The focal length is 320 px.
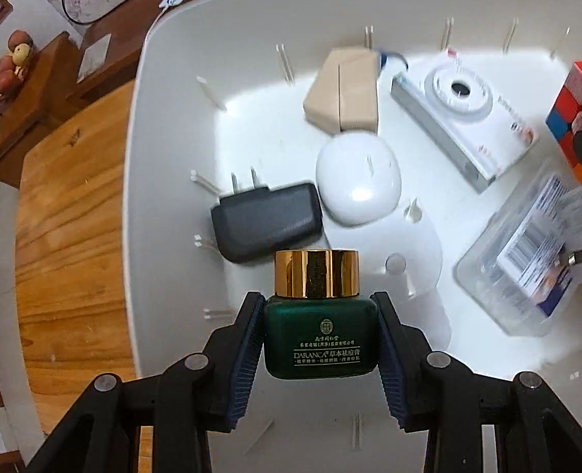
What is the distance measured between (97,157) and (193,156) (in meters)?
0.14

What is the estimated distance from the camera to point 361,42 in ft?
0.57

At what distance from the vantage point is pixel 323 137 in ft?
0.62

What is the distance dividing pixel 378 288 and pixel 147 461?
0.685ft

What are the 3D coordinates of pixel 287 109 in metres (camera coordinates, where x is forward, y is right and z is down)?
(0.198, -0.003, -0.084)

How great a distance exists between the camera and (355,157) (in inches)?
6.25

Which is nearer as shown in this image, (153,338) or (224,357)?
(224,357)

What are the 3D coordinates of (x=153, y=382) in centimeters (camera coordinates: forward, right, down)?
(7.4, -3.8, 4.0)

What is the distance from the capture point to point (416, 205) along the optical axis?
152 mm

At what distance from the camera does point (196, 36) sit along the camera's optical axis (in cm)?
15.0

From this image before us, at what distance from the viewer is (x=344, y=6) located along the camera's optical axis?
0.14 metres

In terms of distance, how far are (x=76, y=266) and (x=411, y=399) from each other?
0.842ft

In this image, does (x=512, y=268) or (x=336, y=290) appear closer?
(x=336, y=290)

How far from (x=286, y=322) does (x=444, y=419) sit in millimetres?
52

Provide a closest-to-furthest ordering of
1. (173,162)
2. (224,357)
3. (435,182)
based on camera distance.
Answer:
(224,357)
(173,162)
(435,182)

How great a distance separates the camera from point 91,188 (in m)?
0.23

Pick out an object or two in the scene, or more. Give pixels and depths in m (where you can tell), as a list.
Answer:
- wooden bench [68, 195]: 0.234 m
- white bin [171, 47]: 0.143 m
- green jar [317, 340]: 0.089 m
- black plug adapter [266, 222]: 0.160 m
- beige block [345, 93]: 0.166 m
- clear packet [527, 251]

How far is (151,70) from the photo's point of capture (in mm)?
131
